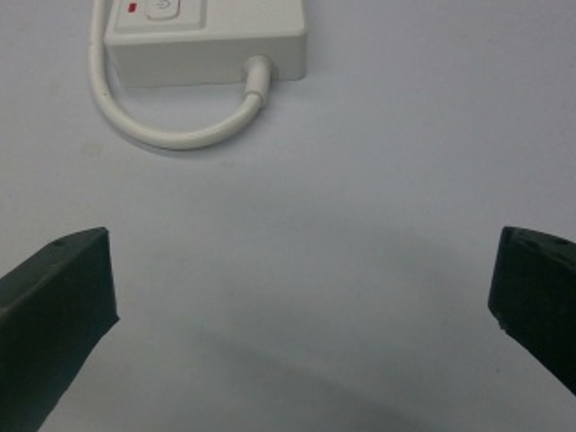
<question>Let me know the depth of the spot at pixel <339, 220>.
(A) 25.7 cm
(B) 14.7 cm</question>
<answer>B</answer>
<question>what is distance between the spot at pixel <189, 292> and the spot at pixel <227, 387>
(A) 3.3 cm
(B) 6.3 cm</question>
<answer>A</answer>
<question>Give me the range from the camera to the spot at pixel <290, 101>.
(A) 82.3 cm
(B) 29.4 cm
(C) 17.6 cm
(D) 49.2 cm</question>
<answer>C</answer>
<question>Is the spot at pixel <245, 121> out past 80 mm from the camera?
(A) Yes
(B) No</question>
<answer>A</answer>
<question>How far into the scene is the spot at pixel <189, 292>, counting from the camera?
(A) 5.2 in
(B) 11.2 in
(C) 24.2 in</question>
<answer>A</answer>
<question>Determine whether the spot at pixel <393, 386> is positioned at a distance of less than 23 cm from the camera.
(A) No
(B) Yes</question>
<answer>B</answer>
